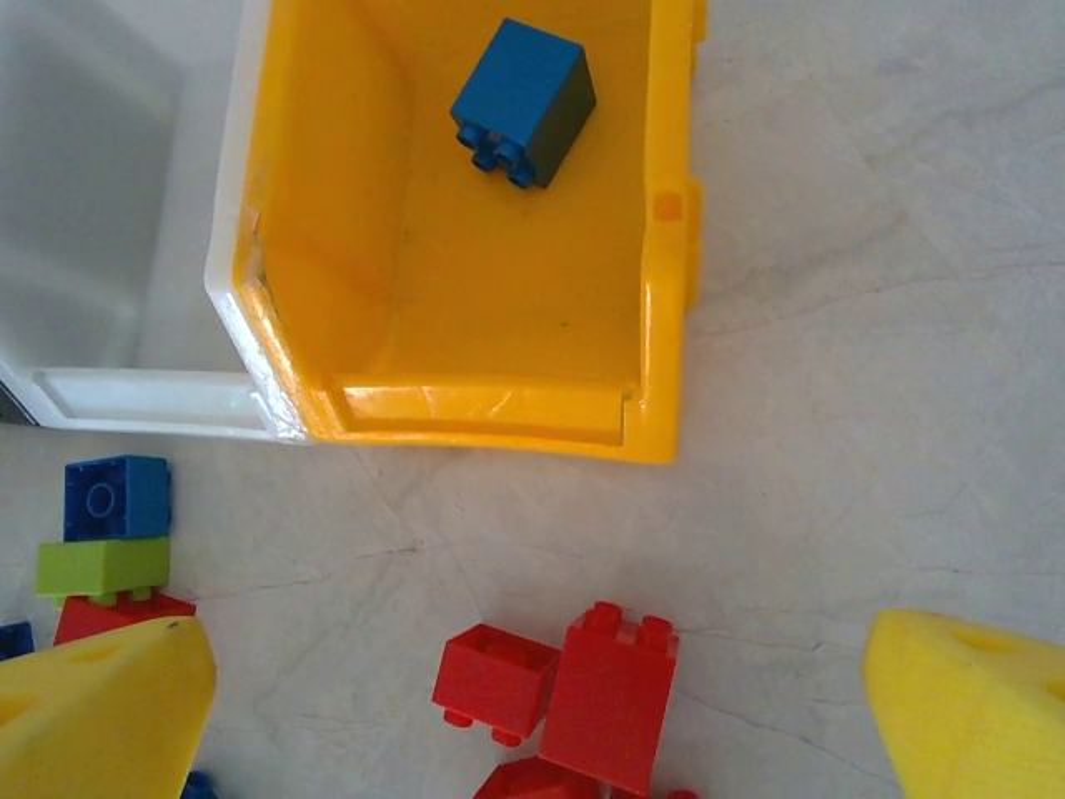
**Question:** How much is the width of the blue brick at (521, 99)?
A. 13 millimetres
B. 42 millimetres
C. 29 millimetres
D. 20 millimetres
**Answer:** B

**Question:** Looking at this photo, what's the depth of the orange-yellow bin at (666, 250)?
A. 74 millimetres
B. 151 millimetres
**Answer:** B

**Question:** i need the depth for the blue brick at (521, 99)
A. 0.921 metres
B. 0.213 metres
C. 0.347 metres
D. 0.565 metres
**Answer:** B

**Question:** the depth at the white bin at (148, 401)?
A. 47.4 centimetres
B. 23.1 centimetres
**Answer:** B

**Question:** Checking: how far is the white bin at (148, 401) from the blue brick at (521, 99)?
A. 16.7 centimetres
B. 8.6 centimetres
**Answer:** A

